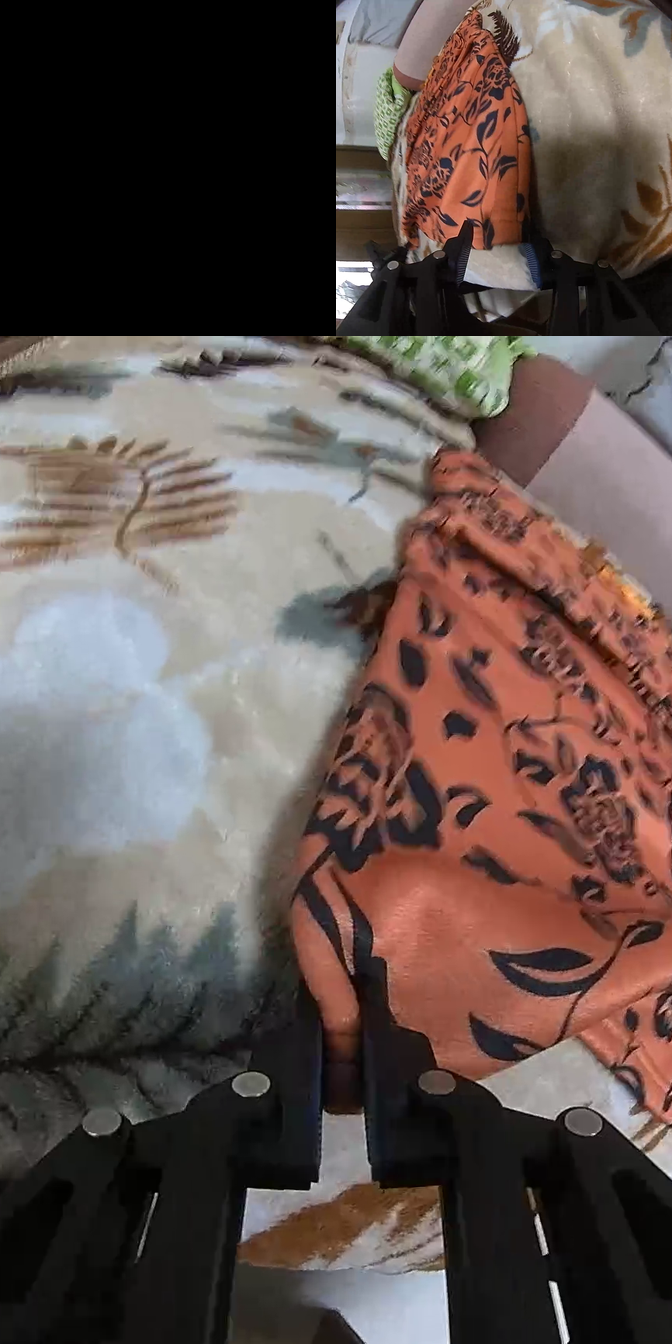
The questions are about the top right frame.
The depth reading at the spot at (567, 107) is 10 centimetres.
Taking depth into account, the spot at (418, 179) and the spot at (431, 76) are 31 centimetres apart.
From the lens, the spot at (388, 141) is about 72 centimetres away.
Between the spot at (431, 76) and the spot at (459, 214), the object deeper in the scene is the spot at (431, 76).
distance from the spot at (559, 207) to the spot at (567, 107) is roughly 7 centimetres
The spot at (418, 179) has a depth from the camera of 33 centimetres.
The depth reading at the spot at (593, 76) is 8 centimetres.
